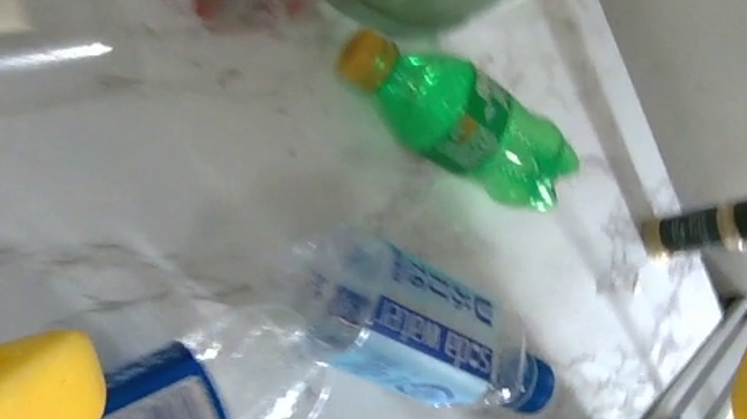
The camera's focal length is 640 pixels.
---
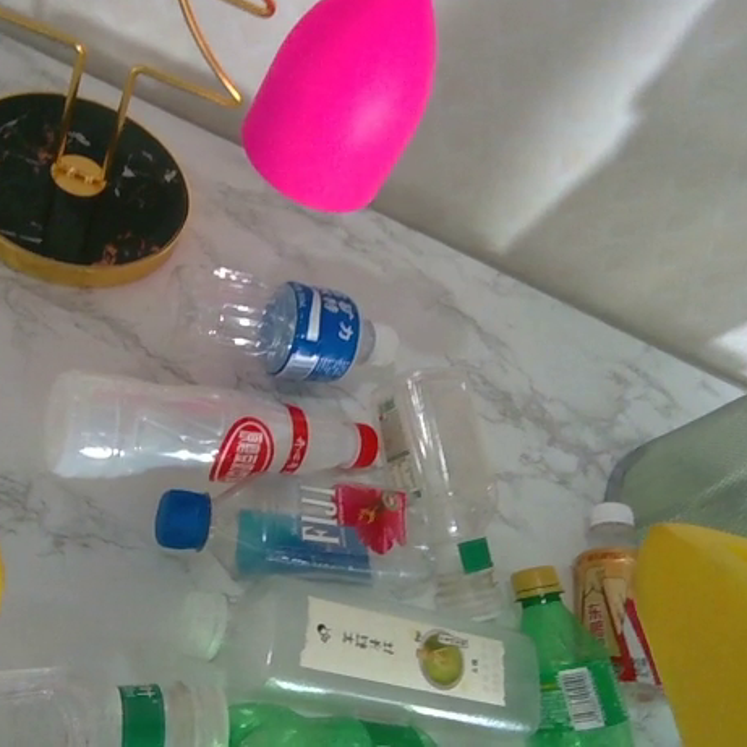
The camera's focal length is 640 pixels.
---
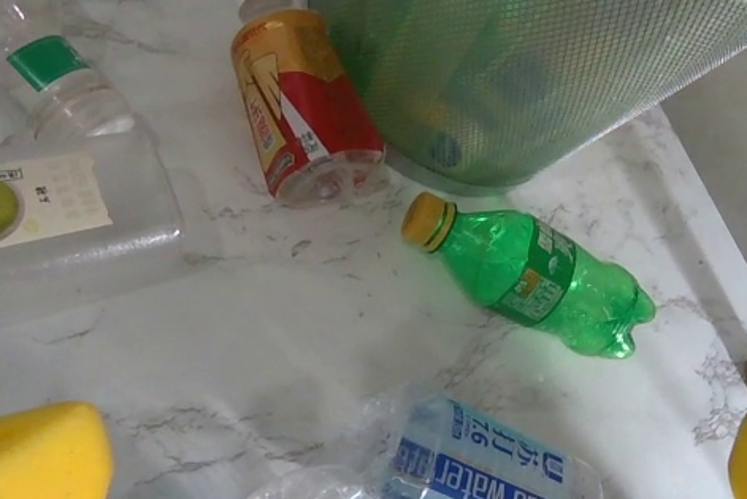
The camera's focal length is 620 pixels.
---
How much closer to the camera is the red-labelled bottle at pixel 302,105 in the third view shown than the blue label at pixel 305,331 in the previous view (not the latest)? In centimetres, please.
8.7 cm.
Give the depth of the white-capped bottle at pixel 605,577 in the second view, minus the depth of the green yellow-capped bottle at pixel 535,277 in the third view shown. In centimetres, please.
9.0 cm.
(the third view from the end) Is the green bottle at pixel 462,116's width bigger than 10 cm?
No.
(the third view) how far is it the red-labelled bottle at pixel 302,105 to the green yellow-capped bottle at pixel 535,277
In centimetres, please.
15.7 cm.
